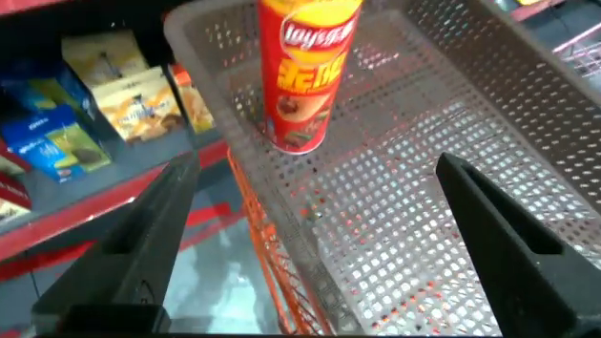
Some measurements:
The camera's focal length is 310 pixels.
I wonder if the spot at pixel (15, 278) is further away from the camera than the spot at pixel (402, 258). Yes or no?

Yes

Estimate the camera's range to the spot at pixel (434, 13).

41.2 cm

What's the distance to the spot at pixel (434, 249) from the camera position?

31.5 cm

